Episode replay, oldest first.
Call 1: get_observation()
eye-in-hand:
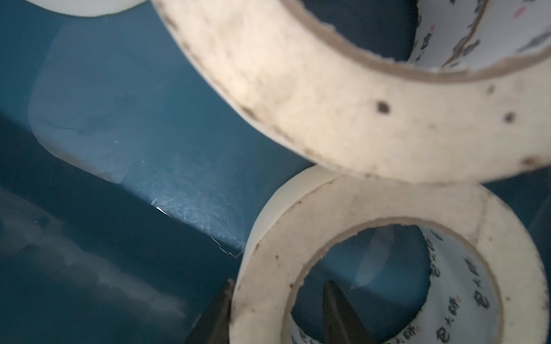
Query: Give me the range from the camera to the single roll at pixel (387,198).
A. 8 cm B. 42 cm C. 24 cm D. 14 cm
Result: A. 8 cm
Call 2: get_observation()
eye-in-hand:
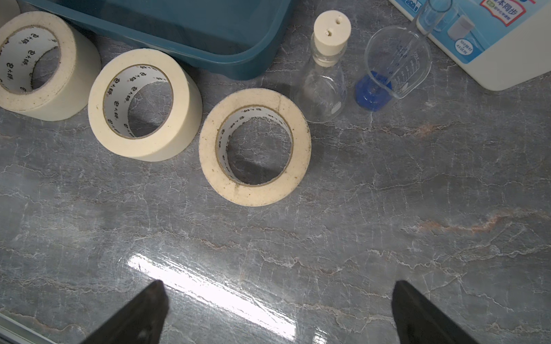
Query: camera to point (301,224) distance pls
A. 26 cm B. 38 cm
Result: A. 26 cm
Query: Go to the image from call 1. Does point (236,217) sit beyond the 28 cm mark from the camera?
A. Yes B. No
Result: B. No
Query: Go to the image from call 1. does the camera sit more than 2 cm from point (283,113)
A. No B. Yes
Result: B. Yes
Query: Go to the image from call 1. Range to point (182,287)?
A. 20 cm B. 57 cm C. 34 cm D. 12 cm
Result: D. 12 cm
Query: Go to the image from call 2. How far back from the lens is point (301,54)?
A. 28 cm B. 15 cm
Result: A. 28 cm
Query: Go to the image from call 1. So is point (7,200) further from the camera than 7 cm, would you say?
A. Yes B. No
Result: A. Yes
